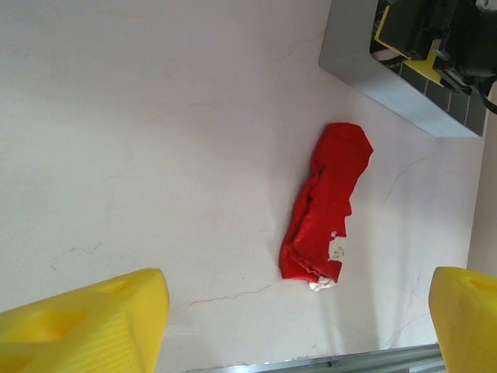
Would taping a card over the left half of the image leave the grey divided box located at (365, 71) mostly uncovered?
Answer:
Yes.
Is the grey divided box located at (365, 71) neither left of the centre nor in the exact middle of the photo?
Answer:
Yes.
